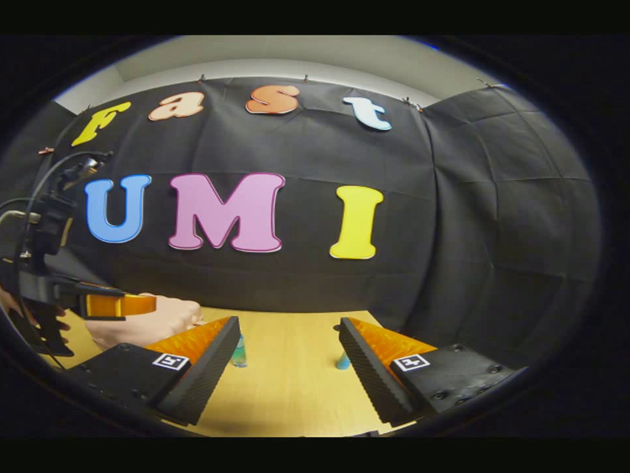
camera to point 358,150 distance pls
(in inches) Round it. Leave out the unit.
24

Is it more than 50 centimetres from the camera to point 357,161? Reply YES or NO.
YES

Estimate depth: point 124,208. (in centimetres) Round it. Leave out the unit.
44

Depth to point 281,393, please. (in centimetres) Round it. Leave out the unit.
27

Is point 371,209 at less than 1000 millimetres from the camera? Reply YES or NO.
YES

